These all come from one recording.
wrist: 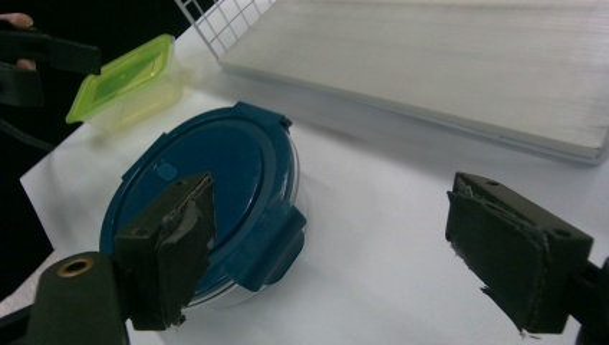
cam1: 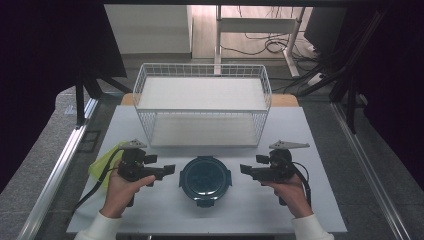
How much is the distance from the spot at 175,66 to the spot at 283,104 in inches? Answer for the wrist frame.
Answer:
9
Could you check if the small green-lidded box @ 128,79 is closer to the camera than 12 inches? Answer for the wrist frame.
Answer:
no
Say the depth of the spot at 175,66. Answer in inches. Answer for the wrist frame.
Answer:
18
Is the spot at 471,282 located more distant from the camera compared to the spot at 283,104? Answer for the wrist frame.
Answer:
no
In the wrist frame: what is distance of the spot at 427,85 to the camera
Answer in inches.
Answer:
10
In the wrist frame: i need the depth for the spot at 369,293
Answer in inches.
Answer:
8
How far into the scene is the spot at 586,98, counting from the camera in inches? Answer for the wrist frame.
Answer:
8
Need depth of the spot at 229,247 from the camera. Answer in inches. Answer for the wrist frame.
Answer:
7
